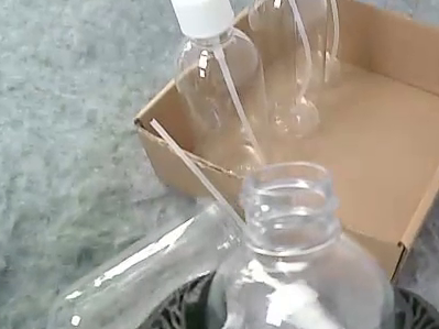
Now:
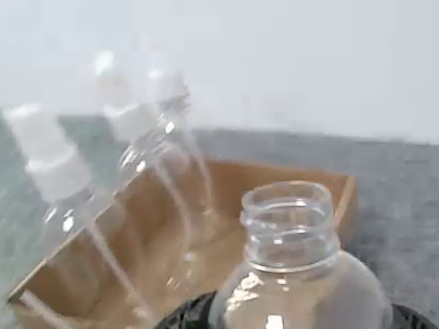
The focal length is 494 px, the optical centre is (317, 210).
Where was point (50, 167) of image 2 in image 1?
[193, 4]
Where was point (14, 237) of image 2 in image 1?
[129, 37]
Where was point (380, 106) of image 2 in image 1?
out of view
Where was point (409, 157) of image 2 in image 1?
out of view
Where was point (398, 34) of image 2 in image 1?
out of view
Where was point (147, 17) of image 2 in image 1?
out of view
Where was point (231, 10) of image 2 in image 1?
out of view
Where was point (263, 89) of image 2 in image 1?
out of view
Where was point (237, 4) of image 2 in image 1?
out of view
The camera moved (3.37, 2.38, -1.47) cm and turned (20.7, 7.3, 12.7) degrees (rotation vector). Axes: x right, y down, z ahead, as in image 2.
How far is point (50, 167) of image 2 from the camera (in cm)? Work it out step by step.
Same point in image 1: (193, 4)
Lens distortion: small
Without the rotation = (193, 4) rotated by (-20.7, -7.3, -12.7) degrees = (112, 225)
Parallax in x = 112 - 50 = 62 px
Pixels from centre = 112 - 317 = -205 px
Depth = (focal length * move right - pixels from centre * move ahead) / parallax = (494 * 3.37 - (-205) * (-1.47)) / 62 = (1664.78 - 301.35) / 62 = 1363.43 / 62 = 22.0 cm
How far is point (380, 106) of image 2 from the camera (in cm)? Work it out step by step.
Same point in image 1: out of view, so can't triangulate
Depth: about 47.0 cm
